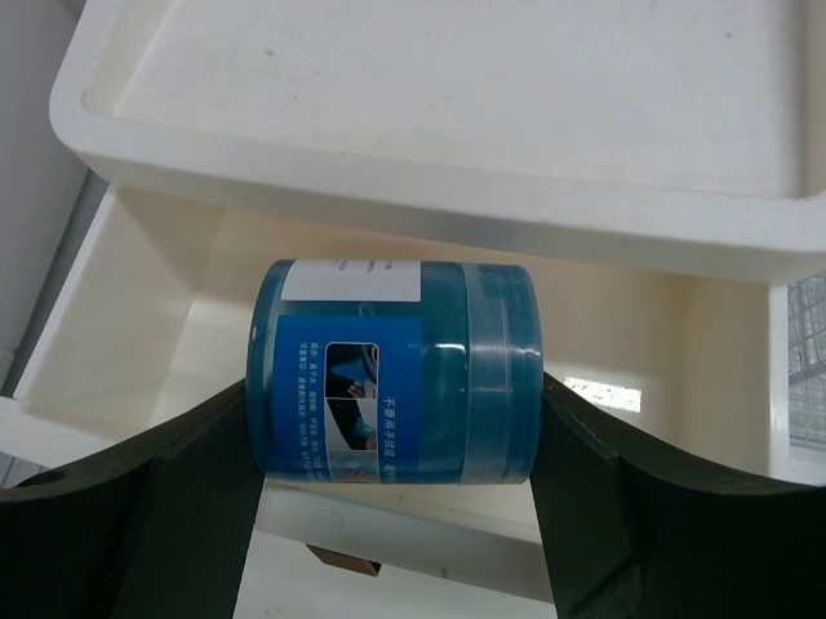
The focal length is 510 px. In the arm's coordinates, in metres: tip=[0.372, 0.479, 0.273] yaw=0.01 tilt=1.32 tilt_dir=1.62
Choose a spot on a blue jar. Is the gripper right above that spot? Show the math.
Blue jar: pixel (394, 373)
Going straight down, the gripper lands at: (397, 378)
Error right in the picture ≈ 0.006 m
Error up in the picture ≈ -0.011 m
Picture right, in the arm's axes = (cos(yaw), sin(yaw)) = (cos(0.01), sin(0.01)) = (1.000, 0.010)
Picture up, in the arm's axes = (-sin(yaw), cos(yaw)) = (-0.010, 1.000)
Move = error right × picture right + error up × picture up = 0.006 × (1.000, 0.010) + (-0.011) × (-0.010, 1.000) = (0.006, -0.011) m
Goal = tip + move = (0.372, 0.479) + (0.006, -0.011) = (0.378, 0.468) m
Distance to move = √(0.006² + (-0.011)²) = 0.013 m
Lined up (within 0.02 m)? 0.013 < 0.02, so yes
